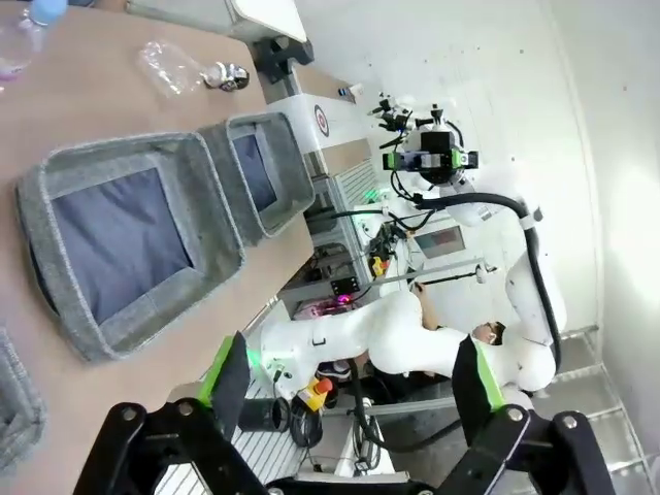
Question: How far away from the viewer does the spot at (170, 67) sit in millimetres?
Answer: Approx. 571 millimetres

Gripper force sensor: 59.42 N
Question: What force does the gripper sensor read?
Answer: 59.42 N

Question: Distance of the spot at (224, 75) from the lens in millimetres?
Answer: Approx. 662 millimetres

Question: What's the depth to the spot at (530, 306) in millimetres?
Answer: Approx. 692 millimetres

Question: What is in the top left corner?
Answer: A clear plastic bottle with a blue cap

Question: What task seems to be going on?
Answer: The robot seems to be sorting items from the table into fabric bins.

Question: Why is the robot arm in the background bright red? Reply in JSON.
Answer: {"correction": "The robot arm in the background is white, not bright red."}

